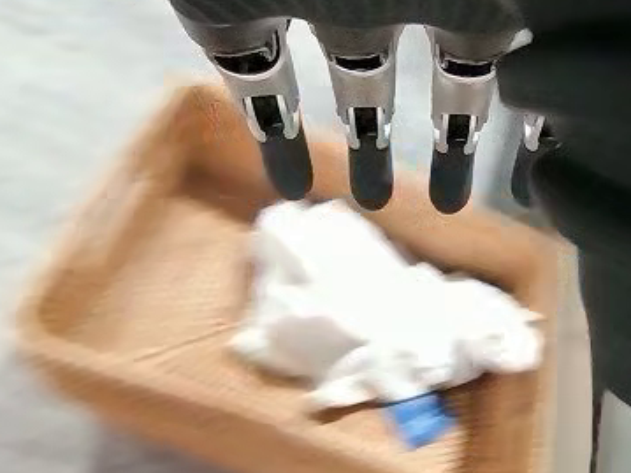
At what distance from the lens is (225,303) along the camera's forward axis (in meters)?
0.51

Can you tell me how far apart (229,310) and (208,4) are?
433mm

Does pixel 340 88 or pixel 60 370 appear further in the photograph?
pixel 60 370

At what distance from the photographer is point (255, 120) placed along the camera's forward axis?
0.15 m

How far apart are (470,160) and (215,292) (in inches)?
15.00

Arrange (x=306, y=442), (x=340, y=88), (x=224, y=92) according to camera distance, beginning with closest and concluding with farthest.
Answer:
1. (x=340, y=88)
2. (x=306, y=442)
3. (x=224, y=92)

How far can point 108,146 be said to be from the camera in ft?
2.33

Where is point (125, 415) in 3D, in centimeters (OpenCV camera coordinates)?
(-14.5, 13.9, 43.2)

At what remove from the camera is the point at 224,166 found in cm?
56.7

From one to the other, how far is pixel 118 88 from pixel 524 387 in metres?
0.61

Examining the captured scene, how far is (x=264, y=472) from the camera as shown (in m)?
0.49

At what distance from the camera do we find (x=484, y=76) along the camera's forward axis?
138 millimetres

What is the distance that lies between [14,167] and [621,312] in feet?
2.32

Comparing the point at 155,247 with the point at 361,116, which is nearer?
the point at 361,116

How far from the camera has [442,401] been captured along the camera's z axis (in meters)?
0.49

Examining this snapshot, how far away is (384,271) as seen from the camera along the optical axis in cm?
48.9

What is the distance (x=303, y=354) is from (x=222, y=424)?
107mm

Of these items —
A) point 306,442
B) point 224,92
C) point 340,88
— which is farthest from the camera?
point 224,92

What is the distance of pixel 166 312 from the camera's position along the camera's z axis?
0.49 m

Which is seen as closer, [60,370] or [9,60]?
[60,370]

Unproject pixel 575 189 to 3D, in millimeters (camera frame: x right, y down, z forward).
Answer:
(31, -6, 62)

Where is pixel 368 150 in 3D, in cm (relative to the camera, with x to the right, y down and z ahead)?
(1.7, -2.7, 17.8)

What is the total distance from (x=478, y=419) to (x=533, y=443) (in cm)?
8.1
